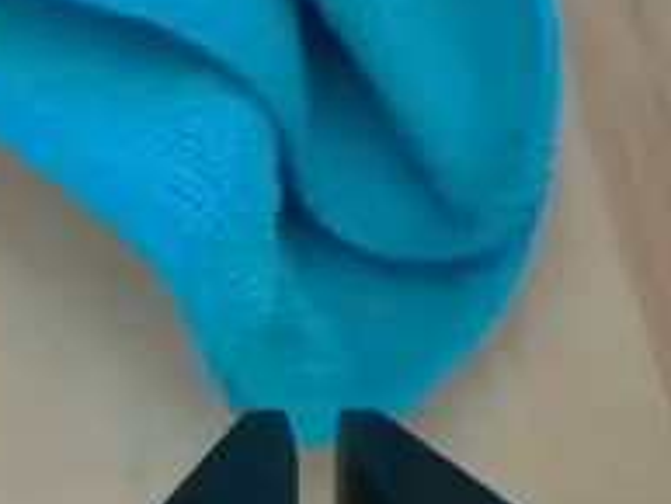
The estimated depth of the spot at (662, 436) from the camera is 143 mm.
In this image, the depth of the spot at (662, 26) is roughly 165 mm.
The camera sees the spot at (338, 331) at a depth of 138 mm.
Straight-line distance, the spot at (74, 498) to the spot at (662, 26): 104 mm.
